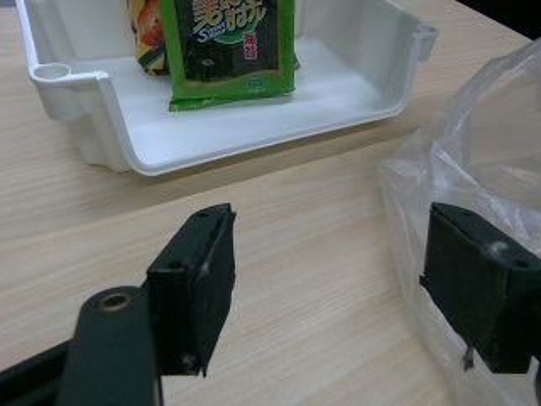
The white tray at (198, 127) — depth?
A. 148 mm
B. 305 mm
B
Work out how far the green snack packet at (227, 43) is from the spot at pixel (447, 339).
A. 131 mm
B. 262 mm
B
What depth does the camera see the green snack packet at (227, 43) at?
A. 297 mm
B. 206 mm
A
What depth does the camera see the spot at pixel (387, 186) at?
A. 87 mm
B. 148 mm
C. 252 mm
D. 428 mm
C
